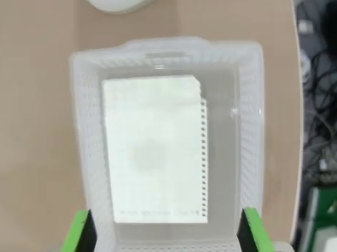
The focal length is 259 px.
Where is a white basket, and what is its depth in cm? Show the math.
Location: (84, 144)
Edges: (81, 162), (263, 162)
Apparent span = 263 - 81 = 182 px
Physical span ≈ 21.2 cm
Distance = focal length · physical span / apparent span = 259 · 21.2 / 182 = 30.2 cm
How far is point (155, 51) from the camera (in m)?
0.270
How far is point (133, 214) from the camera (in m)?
0.376
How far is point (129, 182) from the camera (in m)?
0.367
